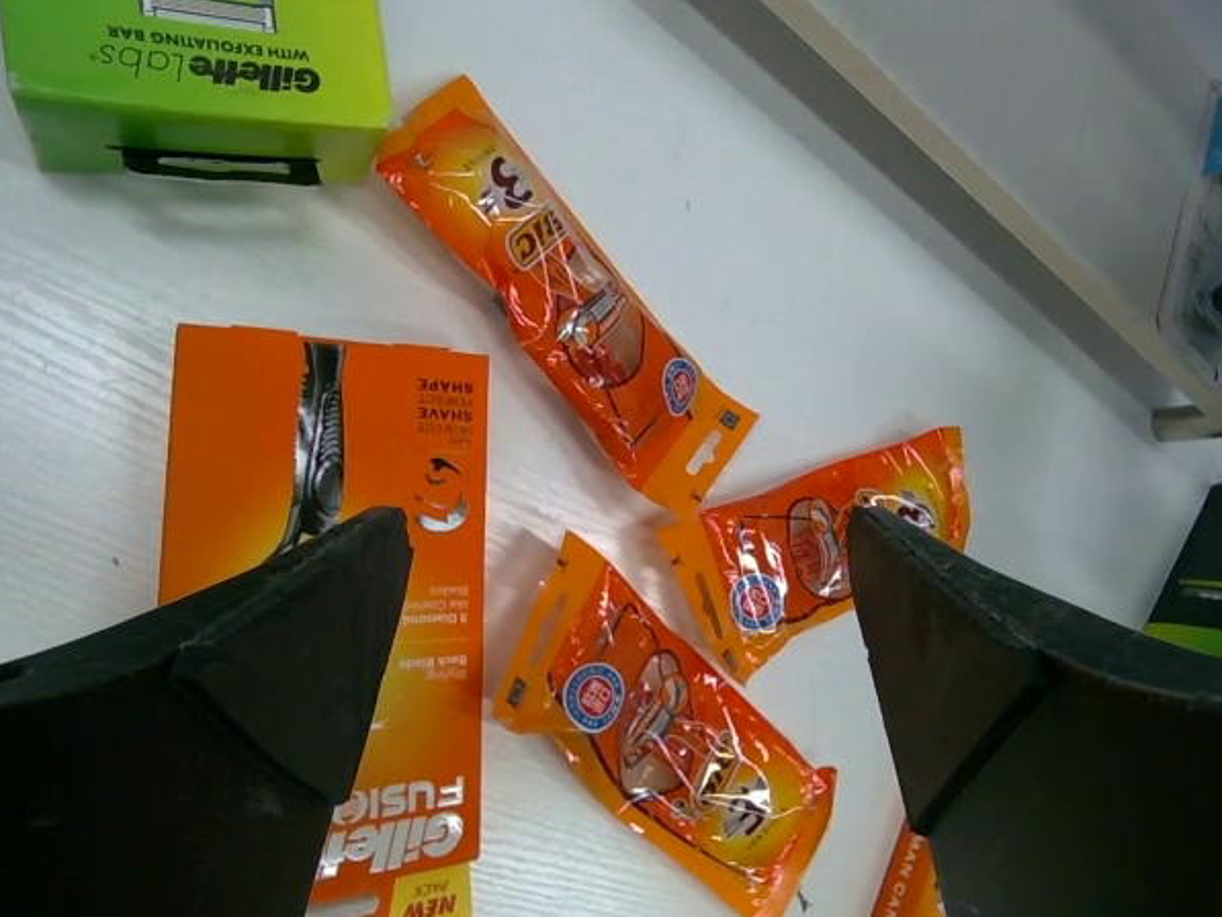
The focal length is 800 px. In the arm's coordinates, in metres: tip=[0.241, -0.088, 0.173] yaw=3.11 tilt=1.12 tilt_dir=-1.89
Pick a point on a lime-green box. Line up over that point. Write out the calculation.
Lime-green box: pixel (183, 56)
Spot straight below the gripper: (426, 542)
Gap right in the picture ≈ -0.082 m
Gap up in the picture ≈ 0.133 m
Picture right, in the arm's axes = (cos(yaw), sin(yaw)) = (cos(3.11), sin(3.11)) = (-1.000, 0.032)
Picture up, in the arm's axes = (-sin(yaw), cos(yaw)) = (-0.032, -1.000)
Move = gap right × picture right + gap up × picture up = -0.082 × (-1.000, 0.032) + 0.133 × (-0.032, -1.000) = (0.078, -0.136) m
Goal = tip + move = (0.241, -0.088) + (0.078, -0.136) = (0.319, -0.224) m
Distance to move = √(0.078² + (-0.136)²) = 0.157 m
Already lined up (within 0.02 m)? 0.157 ≥ 0.02, so no
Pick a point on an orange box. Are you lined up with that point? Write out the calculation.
Orange box: pixel (295, 430)
Spot straight below the gripper: (426, 542)
Gap right in the picture ≈ -0.043 m
Gap up in the picture ≈ 0.034 m
Picture right, in the arm's axes = (cos(yaw), sin(yaw)) = (cos(3.11), sin(3.11)) = (-1.000, 0.032)
Picture up, in the arm's axes = (-sin(yaw), cos(yaw)) = (-0.032, -1.000)
Move = gap right × picture right + gap up × picture up = -0.043 × (-1.000, 0.032) + 0.034 × (-0.032, -1.000) = (0.042, -0.035) m
Goal = tip + move = (0.241, -0.088) + (0.042, -0.035) = (0.283, -0.123) m
Distance to move = √(0.042² + (-0.035)²) = 0.055 m
Lined up (within 0.02 m)? 0.055 ≥ 0.02, so no
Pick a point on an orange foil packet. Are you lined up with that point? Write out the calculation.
Orange foil packet: pixel (760, 563)
Spot straight below the gripper: (426, 542)
Gap right in the picture ≈ 0.146 m
Gap up in the picture ≈ -0.008 m
Picture right, in the arm's axes = (cos(yaw), sin(yaw)) = (cos(3.11), sin(3.11)) = (-1.000, 0.032)
Picture up, in the arm's axes = (-sin(yaw), cos(yaw)) = (-0.032, -1.000)
Move = gap right × picture right + gap up × picture up = 0.146 × (-1.000, 0.032) + (-0.008) × (-0.032, -1.000) = (-0.146, 0.013) m
Goal = tip + move = (0.241, -0.088) + (-0.146, 0.013) = (0.095, -0.075) m
Distance to move = √((-0.146)² + 0.013²) = 0.147 m
Lined up (within 0.02 m)? 0.147 ≥ 0.02, so no
